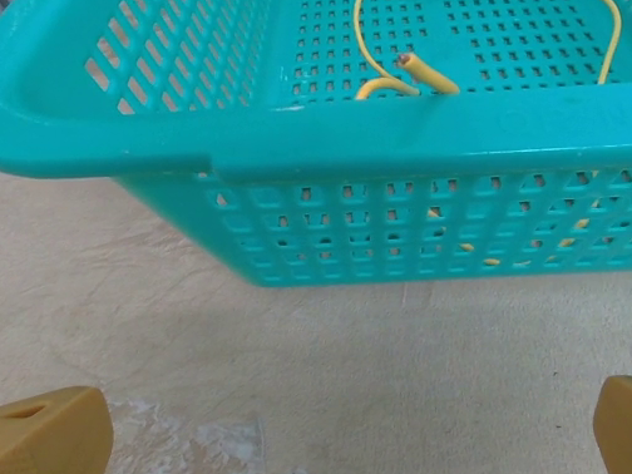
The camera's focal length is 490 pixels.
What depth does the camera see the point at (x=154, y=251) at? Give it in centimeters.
About 20.9 cm from the camera.

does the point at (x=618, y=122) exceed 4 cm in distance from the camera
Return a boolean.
true

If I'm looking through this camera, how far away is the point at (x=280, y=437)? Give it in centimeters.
Around 15.6 cm.

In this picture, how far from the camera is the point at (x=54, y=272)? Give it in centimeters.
Maybe 20.9 cm.

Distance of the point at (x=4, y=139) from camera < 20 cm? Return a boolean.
true

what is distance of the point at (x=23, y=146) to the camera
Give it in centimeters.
About 9.0 cm.

